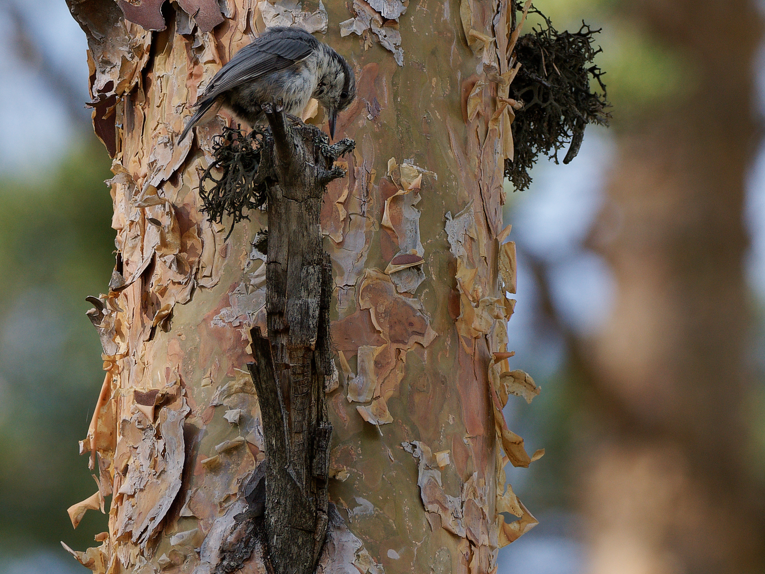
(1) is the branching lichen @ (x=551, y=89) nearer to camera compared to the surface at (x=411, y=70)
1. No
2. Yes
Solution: 1.
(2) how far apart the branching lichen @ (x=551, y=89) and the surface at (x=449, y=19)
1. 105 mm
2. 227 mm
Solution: 2.
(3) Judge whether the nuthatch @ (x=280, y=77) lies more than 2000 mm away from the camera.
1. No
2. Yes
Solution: 1.
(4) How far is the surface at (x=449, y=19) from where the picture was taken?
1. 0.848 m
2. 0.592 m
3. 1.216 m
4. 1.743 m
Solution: 3.
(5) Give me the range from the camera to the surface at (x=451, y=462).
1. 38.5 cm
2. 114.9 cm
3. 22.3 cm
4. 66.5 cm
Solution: 2.
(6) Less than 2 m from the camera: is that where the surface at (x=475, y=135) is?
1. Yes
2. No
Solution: 1.
